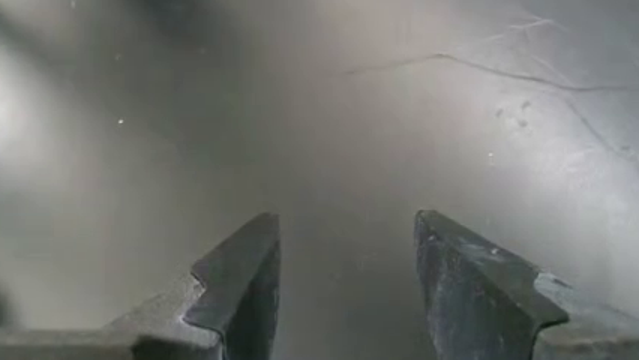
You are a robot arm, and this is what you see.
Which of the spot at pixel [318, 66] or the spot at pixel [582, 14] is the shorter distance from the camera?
the spot at pixel [582, 14]
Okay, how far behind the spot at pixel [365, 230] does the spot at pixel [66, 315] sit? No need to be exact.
around 4 centimeters
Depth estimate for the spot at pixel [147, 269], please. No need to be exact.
around 23 centimeters
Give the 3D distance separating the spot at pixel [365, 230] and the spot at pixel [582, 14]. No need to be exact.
around 12 centimeters
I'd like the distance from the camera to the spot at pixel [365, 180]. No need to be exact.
around 20 centimeters
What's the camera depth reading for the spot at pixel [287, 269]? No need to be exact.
around 21 centimeters
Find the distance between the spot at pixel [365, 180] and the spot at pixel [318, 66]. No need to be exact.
around 6 centimeters
